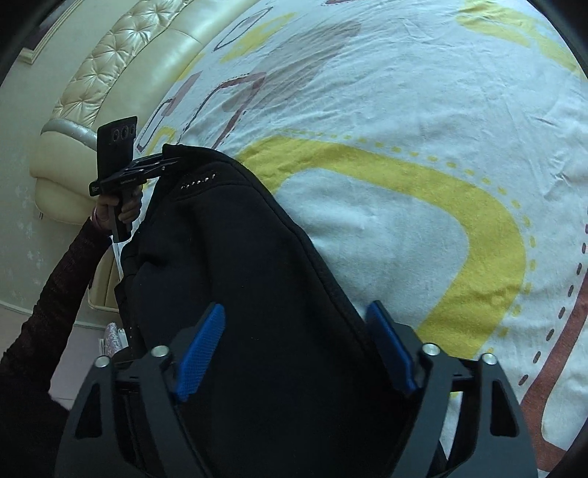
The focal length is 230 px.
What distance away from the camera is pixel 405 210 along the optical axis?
122 mm

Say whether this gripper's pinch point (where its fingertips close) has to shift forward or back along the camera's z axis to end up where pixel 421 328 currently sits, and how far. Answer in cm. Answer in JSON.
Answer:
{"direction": "back", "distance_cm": 2.9}

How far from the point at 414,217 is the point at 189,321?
0.169 meters

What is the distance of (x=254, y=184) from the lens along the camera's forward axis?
0.573 ft

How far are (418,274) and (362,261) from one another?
0.114 feet

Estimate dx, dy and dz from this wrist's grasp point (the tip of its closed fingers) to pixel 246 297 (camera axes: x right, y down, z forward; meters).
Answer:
(-0.031, -0.005, 0.005)

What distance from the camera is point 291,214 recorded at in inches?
6.75

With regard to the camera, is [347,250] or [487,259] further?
[347,250]

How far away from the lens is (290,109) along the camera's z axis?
8.50 inches

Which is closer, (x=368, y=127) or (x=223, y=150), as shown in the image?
(x=368, y=127)

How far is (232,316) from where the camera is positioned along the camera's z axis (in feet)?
0.439

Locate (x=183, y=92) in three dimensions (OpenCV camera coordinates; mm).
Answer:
(-353, -489, 527)

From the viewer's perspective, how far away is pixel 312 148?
0.178 metres

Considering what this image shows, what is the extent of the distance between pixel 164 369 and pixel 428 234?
140 millimetres

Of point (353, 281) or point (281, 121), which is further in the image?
point (281, 121)

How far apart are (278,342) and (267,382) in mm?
26

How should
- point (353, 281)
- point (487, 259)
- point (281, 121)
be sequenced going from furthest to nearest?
point (281, 121)
point (353, 281)
point (487, 259)

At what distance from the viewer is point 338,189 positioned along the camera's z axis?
15.3 centimetres

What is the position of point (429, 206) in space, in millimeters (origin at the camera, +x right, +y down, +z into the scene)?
(78, -23, 114)

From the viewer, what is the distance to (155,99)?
0.650 m

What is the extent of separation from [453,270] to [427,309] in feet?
0.081

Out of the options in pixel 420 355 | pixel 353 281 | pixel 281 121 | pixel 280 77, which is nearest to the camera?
pixel 420 355

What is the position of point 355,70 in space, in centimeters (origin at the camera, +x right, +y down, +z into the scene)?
(6.3, -18.4, 17.7)

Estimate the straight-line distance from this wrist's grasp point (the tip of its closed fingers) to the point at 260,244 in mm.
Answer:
48

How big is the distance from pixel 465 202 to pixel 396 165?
0.172ft

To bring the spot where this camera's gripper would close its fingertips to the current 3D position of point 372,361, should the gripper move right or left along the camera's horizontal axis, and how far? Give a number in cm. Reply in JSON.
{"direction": "right", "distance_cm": 3.8}

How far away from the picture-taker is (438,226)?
0.355 feet
